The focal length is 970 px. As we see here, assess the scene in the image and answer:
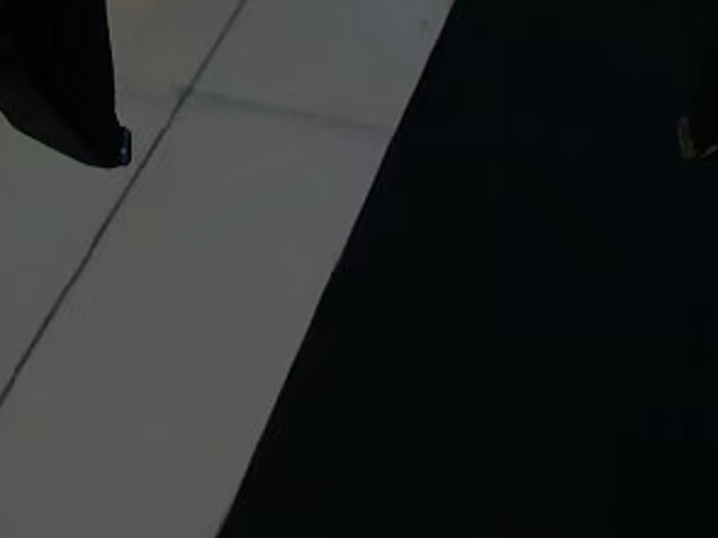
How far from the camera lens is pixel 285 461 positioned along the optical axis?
553mm

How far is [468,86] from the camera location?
706 millimetres

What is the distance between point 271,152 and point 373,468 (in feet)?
0.86

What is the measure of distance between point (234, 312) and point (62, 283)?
13.2 cm

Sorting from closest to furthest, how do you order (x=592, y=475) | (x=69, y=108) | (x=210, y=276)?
1. (x=69, y=108)
2. (x=592, y=475)
3. (x=210, y=276)

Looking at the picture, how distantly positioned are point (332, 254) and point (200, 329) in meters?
0.10

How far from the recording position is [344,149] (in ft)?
2.27

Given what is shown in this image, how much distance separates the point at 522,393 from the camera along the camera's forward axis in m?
0.56

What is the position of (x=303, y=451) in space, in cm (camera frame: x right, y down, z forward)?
(-3.2, 10.5, 55.5)

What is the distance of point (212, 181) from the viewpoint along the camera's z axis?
69.3cm

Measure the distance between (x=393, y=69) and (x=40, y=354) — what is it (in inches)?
13.07

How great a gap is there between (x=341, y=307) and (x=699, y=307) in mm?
215

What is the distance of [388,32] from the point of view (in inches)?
29.77

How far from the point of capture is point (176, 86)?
0.75 m

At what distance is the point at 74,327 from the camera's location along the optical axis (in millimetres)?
639

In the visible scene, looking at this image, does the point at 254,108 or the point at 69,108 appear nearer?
the point at 69,108

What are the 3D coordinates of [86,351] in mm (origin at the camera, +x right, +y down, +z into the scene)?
(-179, 54, 626)

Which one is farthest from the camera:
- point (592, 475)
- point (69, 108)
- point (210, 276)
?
point (210, 276)

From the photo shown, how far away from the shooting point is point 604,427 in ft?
1.77

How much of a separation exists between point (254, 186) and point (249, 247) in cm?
5.3

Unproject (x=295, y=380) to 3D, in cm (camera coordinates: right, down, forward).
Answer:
(-3.8, 6.8, 58.3)

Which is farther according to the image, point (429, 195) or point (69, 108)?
point (429, 195)
